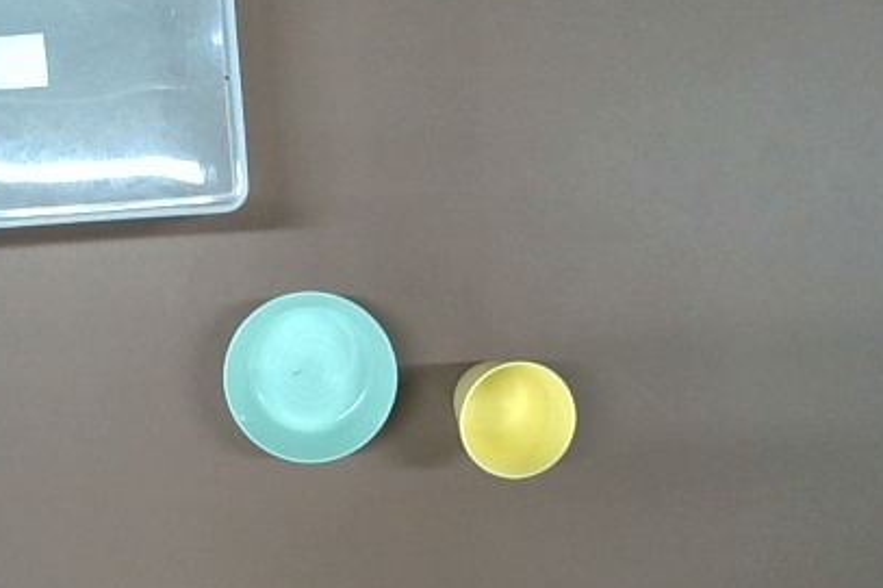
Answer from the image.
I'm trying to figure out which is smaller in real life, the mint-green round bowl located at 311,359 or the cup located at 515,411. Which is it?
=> the cup
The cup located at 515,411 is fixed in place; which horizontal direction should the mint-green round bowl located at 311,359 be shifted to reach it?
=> right
